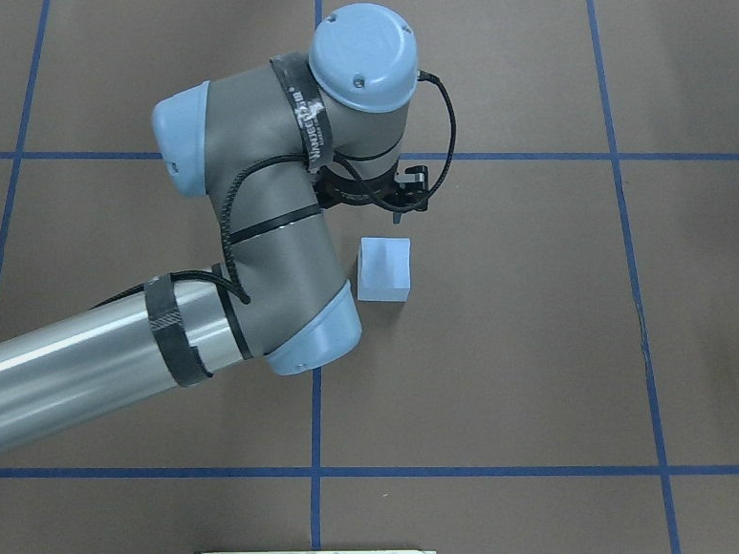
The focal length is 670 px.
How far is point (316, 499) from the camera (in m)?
0.75
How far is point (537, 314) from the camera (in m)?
0.82
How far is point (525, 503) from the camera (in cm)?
74.9
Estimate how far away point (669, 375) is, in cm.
79.9
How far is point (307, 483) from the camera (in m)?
0.76
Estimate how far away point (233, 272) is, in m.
0.47
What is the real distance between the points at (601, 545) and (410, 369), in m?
0.28
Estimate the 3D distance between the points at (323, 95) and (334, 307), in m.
0.15
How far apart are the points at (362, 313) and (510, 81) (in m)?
0.40
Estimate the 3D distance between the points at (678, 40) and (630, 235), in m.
0.33
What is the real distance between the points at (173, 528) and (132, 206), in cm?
39.3
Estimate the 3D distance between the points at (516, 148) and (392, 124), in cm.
44.2
